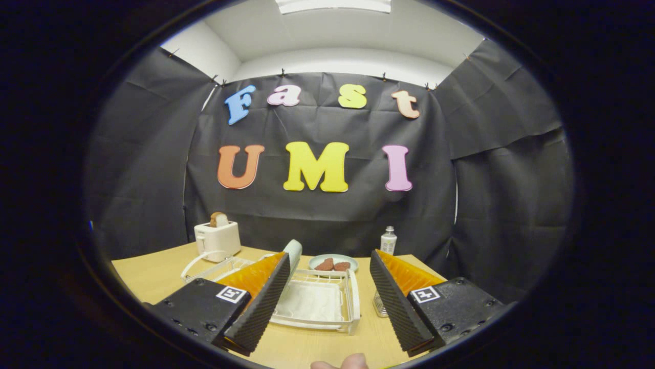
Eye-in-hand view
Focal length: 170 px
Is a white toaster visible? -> yes
